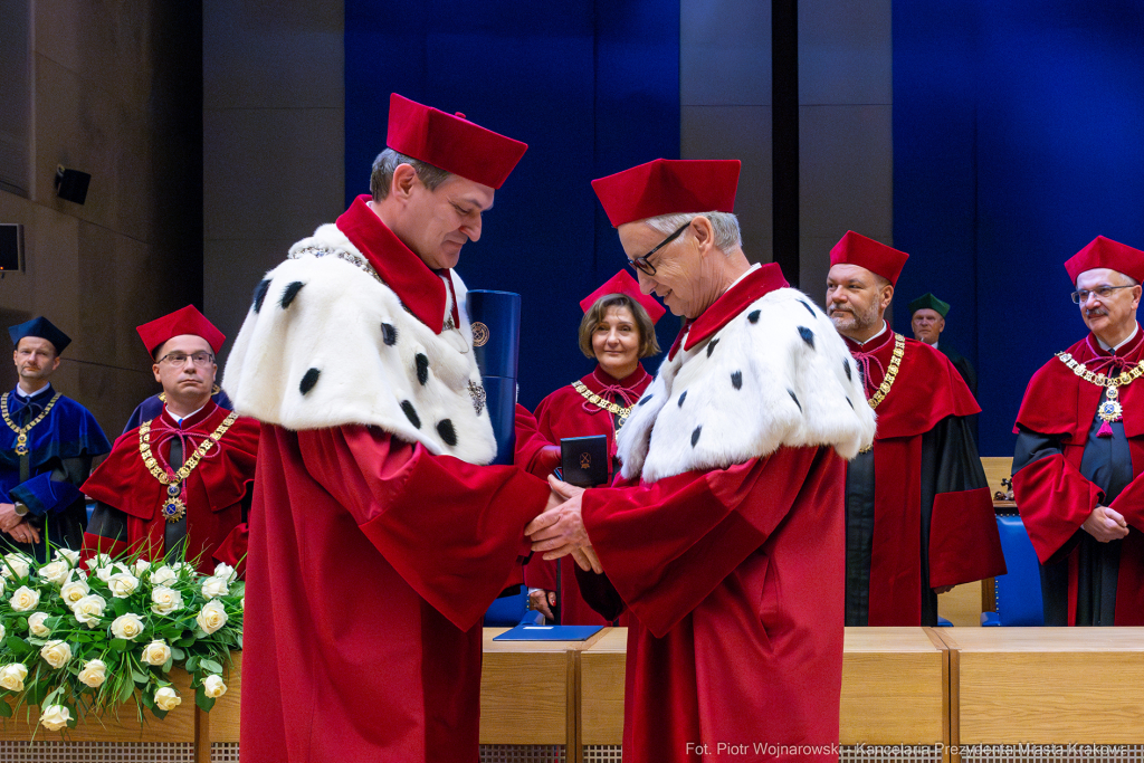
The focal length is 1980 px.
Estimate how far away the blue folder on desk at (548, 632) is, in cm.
509.0
